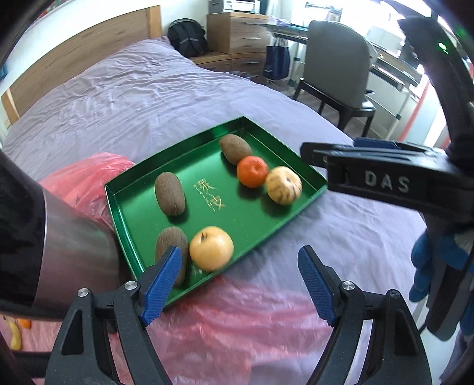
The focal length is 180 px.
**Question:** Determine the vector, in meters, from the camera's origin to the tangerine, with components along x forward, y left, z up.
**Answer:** (0.259, -0.021, 0.044)

